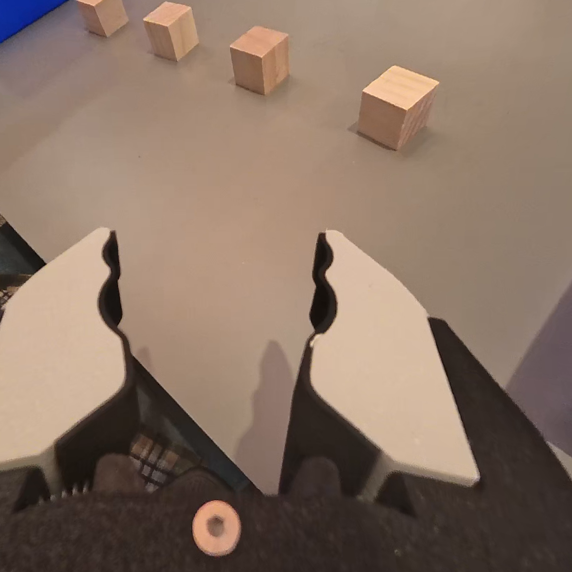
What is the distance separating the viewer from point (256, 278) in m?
0.269

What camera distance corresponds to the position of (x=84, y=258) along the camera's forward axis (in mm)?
98

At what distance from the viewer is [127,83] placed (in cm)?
38.5

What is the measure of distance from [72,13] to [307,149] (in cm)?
43.2

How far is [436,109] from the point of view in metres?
0.340

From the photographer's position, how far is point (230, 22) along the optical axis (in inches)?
16.86

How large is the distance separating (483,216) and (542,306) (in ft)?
0.224

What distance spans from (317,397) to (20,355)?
58 mm

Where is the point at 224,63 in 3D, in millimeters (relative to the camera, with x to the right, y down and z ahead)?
(-67, -237, 391)

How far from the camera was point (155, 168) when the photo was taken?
1.062 feet

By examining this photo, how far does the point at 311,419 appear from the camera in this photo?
0.075m

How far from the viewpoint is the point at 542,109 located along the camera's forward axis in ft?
1.091

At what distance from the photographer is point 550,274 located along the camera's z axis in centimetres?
26.6

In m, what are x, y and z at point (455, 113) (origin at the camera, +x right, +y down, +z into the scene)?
(0.134, -0.143, 0.336)

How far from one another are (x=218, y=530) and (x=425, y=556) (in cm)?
2.6

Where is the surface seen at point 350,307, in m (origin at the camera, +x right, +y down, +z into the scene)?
(0.014, 0.005, 0.096)
